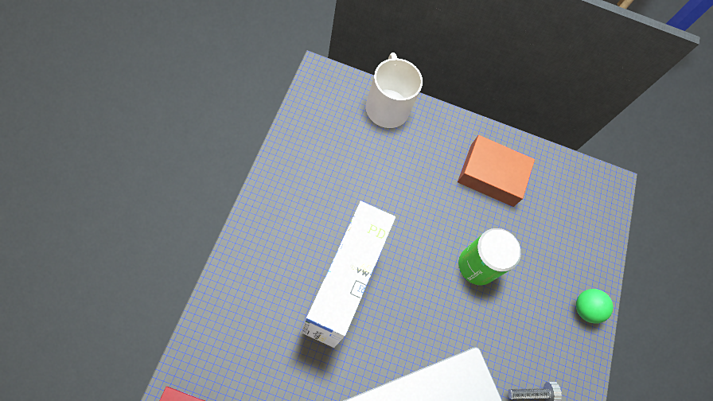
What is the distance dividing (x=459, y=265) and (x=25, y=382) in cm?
138.4

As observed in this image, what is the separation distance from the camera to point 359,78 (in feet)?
3.583

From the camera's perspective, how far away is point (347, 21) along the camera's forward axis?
1.348 meters

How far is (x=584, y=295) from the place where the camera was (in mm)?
941

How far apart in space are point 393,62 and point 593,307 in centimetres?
56.4

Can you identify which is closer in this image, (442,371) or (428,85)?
(442,371)

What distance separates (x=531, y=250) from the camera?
3.297ft

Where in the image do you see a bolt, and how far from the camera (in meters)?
[545,393], 0.885 meters

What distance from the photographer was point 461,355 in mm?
903

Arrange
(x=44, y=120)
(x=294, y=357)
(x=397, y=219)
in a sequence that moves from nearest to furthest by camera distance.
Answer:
(x=294, y=357)
(x=397, y=219)
(x=44, y=120)

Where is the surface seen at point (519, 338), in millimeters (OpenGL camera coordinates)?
(286, -243, -939)

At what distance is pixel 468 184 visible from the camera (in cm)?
102.4

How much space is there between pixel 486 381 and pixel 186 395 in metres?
0.481

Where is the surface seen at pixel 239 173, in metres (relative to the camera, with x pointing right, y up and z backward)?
(-0.418, 0.098, -1.918)

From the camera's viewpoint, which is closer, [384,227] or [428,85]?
[384,227]

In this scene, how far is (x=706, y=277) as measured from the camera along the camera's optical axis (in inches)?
79.88

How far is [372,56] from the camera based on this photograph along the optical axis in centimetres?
143.7

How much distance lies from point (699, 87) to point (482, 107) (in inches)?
59.01

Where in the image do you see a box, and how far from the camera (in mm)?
[496,171], 1006 mm

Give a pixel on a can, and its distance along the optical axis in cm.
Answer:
(489, 256), 86.9 cm
